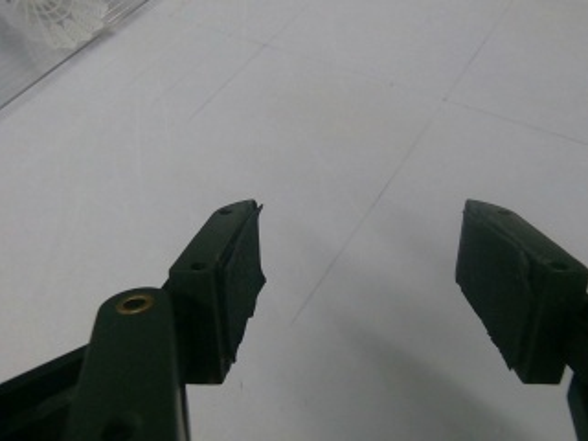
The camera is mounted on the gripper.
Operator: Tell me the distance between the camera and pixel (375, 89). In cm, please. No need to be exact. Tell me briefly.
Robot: About 21 centimeters from the camera.
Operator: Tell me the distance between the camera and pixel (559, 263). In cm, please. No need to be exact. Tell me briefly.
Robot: About 7 centimeters from the camera.
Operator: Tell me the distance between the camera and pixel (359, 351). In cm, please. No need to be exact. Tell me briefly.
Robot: About 14 centimeters from the camera.
